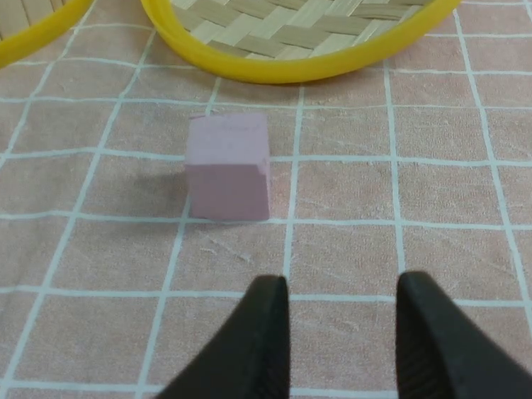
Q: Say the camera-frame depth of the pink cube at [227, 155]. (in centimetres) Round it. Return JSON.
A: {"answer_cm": 27}
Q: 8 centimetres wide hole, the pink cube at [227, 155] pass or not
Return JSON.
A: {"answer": true}
